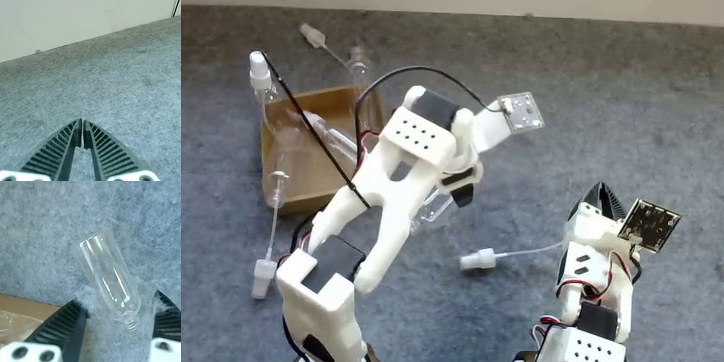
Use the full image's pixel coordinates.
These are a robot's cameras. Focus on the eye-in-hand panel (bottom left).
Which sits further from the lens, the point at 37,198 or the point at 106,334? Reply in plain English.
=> For the point at 106,334 versus the point at 37,198, the deeper object is the point at 106,334.
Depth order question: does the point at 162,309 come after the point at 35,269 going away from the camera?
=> No.
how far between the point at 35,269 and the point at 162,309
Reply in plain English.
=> Taking depth into account, the point at 35,269 and the point at 162,309 are 15.7 cm apart.
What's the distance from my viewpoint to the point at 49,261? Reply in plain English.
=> Along the camera's viewing axis, the point at 49,261 is 20.2 cm out.
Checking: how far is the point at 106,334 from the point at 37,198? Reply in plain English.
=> Between the point at 106,334 and the point at 37,198, the distance is 18.1 cm.
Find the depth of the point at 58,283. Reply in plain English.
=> Along the camera's viewing axis, the point at 58,283 is 21.1 cm out.
